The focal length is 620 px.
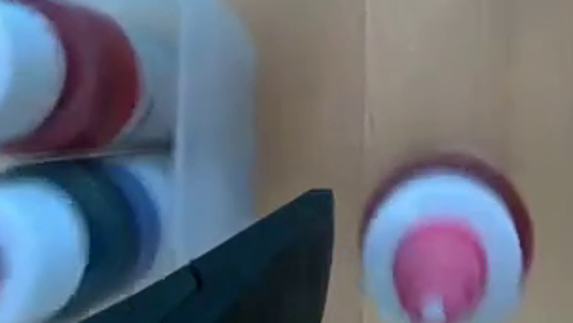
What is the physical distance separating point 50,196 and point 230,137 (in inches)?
2.56

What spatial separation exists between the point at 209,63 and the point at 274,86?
0.046 meters

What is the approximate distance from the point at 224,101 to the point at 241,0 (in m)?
0.046

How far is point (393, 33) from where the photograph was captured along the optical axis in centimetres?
19.3

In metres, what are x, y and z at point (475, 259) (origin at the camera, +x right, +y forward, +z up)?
(0.030, 0.094, -0.016)

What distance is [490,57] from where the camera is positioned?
0.185 m

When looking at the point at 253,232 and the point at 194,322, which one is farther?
the point at 253,232

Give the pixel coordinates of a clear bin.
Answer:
(190,48)

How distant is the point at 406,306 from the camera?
9.5cm

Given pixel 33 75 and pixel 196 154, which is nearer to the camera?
pixel 33 75

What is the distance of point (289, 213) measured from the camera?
3.82 inches

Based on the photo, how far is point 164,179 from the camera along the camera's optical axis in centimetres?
15.9

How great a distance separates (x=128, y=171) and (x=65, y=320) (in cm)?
3.4

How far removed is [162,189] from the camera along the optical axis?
0.157 m

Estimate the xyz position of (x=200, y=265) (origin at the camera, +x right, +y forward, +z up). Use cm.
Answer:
(-1.0, 8.0, -1.2)

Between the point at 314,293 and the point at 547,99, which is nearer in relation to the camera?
the point at 314,293

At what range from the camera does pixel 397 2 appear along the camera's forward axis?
192mm

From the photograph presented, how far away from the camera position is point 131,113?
0.150 metres
